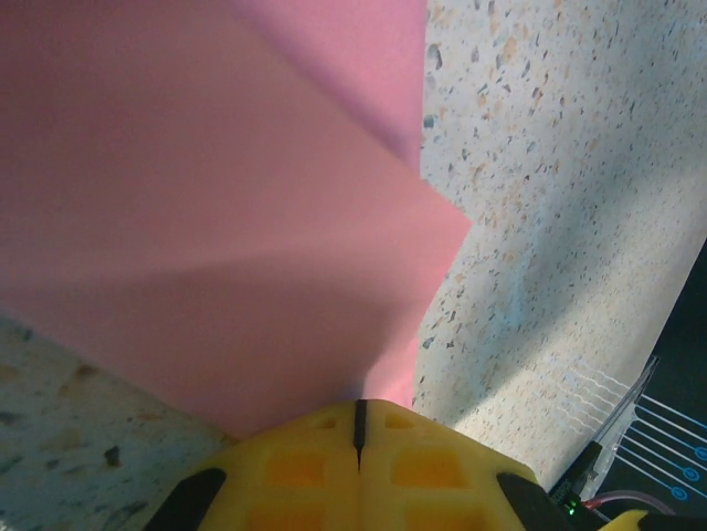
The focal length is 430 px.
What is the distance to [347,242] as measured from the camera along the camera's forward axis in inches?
2.85

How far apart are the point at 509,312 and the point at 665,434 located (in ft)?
1.91

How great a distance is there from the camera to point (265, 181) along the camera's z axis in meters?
0.06

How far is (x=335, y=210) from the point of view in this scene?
0.223 ft

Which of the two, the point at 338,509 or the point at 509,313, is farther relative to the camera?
the point at 509,313

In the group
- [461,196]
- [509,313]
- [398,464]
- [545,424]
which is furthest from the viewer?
[545,424]

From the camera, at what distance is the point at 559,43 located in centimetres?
9.7

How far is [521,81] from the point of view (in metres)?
0.09

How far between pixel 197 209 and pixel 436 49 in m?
0.05

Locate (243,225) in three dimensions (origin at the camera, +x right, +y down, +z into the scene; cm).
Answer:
(-1.5, -0.5, 5.7)

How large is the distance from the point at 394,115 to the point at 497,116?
3.3 centimetres

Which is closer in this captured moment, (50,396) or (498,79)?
(50,396)

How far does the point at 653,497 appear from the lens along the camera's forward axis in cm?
57.7

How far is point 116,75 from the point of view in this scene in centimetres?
4.2

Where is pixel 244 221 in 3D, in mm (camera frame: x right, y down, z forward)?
(-15, -6, 57)

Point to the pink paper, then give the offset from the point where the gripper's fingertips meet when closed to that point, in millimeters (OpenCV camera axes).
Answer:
[221,221], offset (-18, -40, -38)

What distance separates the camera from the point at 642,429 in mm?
567

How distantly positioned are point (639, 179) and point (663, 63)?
0.05 m
